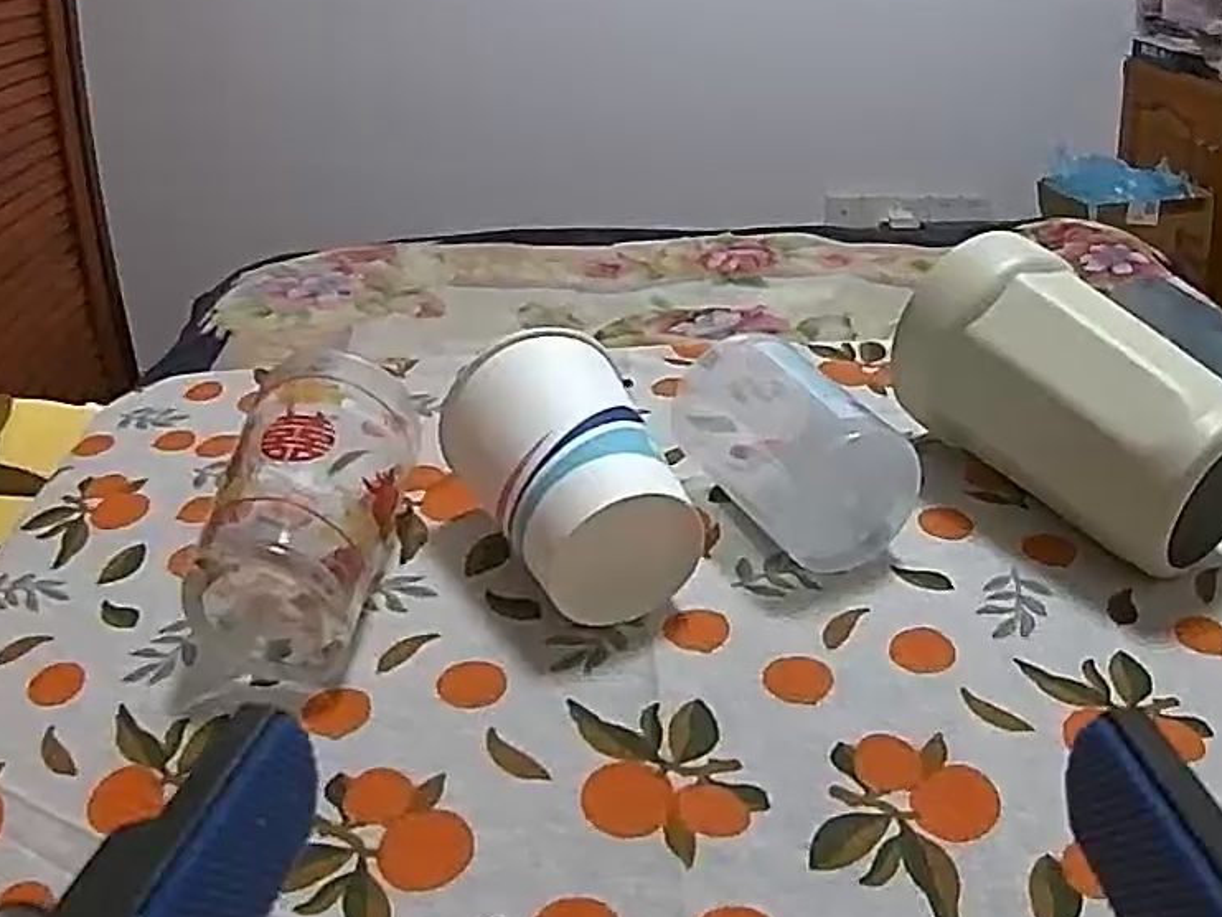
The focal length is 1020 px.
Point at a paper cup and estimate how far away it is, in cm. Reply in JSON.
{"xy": [543, 432], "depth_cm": 31.2}
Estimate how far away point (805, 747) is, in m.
0.27
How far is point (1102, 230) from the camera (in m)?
1.52
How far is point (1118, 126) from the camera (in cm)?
233.2
